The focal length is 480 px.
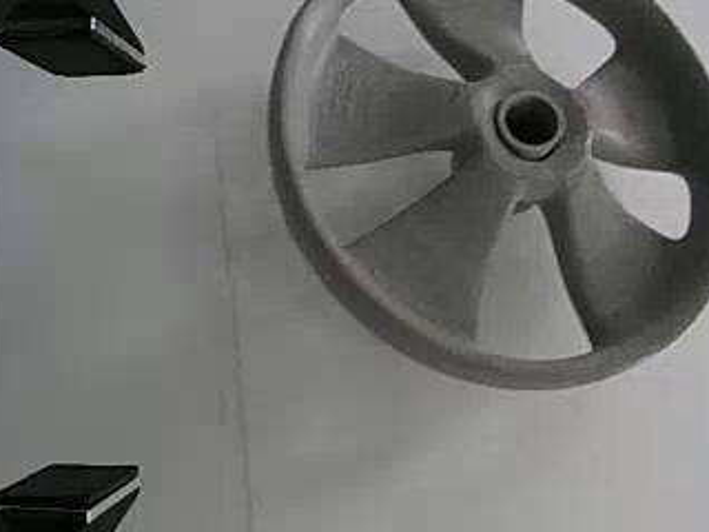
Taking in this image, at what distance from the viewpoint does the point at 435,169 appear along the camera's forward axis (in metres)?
0.380

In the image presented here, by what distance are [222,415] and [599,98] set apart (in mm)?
328

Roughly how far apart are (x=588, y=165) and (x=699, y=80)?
11.7 centimetres

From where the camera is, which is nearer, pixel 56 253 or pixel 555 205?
pixel 555 205

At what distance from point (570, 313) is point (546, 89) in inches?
6.61

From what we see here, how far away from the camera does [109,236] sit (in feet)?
1.199

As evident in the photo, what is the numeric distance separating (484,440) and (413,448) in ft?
0.164

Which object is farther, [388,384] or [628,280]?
[388,384]

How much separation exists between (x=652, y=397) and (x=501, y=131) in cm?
22.9

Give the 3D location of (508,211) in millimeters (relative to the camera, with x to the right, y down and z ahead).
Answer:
(84, -30, 256)

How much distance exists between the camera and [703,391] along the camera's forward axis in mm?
332

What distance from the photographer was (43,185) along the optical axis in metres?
0.377

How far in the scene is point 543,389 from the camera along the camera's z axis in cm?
23.5

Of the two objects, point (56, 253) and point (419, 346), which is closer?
point (419, 346)

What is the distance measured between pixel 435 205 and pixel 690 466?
0.266 m

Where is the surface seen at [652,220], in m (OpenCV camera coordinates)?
(0.240, -0.037, 0.368)

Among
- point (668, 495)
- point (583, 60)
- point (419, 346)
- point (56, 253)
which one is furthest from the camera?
point (583, 60)

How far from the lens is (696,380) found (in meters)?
0.334

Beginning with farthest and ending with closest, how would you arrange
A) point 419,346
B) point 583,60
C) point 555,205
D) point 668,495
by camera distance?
1. point 583,60
2. point 668,495
3. point 555,205
4. point 419,346

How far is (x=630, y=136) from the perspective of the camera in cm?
30.2

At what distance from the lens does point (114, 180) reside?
14.87 inches

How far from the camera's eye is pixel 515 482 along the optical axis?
0.317 metres

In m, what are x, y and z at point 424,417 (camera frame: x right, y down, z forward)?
(0.049, 0.106, 0.330)
